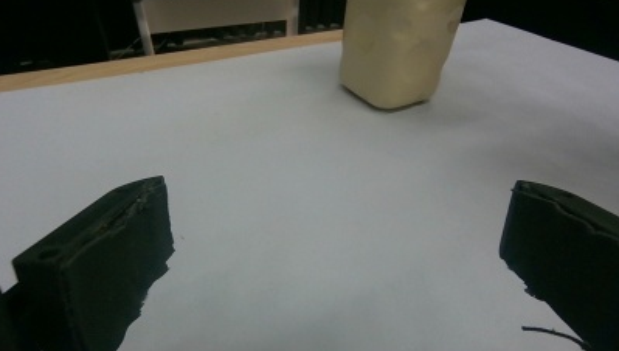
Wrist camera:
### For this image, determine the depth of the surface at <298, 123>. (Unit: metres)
0.302 m.

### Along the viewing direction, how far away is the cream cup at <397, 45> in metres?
0.281 m.

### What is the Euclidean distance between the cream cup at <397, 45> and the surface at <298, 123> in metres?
0.105 m.

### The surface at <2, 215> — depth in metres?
0.199 m.

